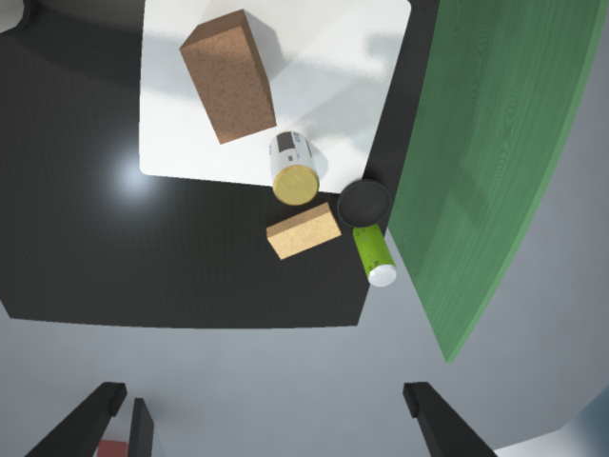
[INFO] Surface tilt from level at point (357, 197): 0°
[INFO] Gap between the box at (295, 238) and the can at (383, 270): 32 mm
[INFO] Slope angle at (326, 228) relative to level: 0°
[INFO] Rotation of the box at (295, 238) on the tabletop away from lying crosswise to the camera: 23°
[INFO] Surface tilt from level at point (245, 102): 0°
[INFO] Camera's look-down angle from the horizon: 52°
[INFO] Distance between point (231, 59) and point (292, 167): 186 mm
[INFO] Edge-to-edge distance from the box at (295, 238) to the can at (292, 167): 98 mm
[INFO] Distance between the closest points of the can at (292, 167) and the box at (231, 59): 85 mm
